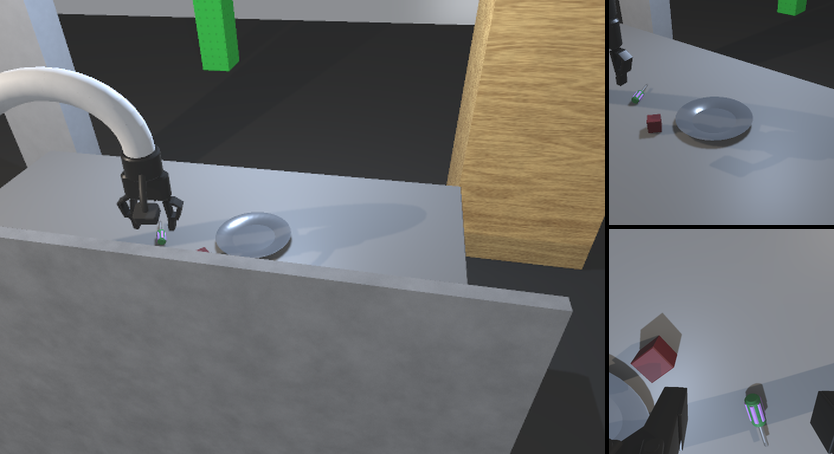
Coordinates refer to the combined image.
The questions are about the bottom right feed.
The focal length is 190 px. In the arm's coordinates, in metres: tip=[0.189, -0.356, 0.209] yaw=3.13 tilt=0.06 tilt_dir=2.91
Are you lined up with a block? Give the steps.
Block: at (654, 359)
Going straight down, the gripper lands at: (723, 323)
Error right in the image: about -0.074 m
Error up in the image: about -0.031 m
Image right, in the arm's axes = (cos(yaw), sin(yaw)) = (cos(3.13), sin(3.13)) = (-1.000, 0.012)
Image up, in the arm's axes = (-sin(yaw), cos(yaw)) = (-0.012, -1.000)
Move = error right * image right + error up * image up = -0.074 * (-1.000, 0.012) + (-0.031) * (-0.012, -1.000) = (0.074, 0.030) m
Target = tip + move = (0.189, -0.356) + (0.074, 0.030) = (0.263, -0.326) m
Length of the move = sqrt(0.074^2 + 0.030^2) = 0.080 m
Lined up (within 0.02 m)? 0.080 >= 0.02, so no
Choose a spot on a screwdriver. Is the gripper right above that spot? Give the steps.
Screwdriver: at (756, 414)
Going straight down, the gripper lands at: (723, 323)
Error right in the image: about 0.047 m
Error up in the image: about -0.116 m
Image right, in the arm's axes = (cos(yaw), sin(yaw)) = (cos(3.13), sin(3.13)) = (-1.000, 0.012)
Image up, in the arm's axes = (-sin(yaw), cos(yaw)) = (-0.012, -1.000)
Move = error right * image right + error up * image up = 0.047 * (-1.000, 0.012) + (-0.116) * (-0.012, -1.000) = (-0.046, 0.117) m
Target = tip + move = (0.189, -0.356) + (-0.046, 0.117) = (0.143, -0.239) m
Length of the move = sqrt((-0.046)^2 + 0.117^2) = 0.126 m
Lined up (within 0.02 m)? 0.126 >= 0.02, so no
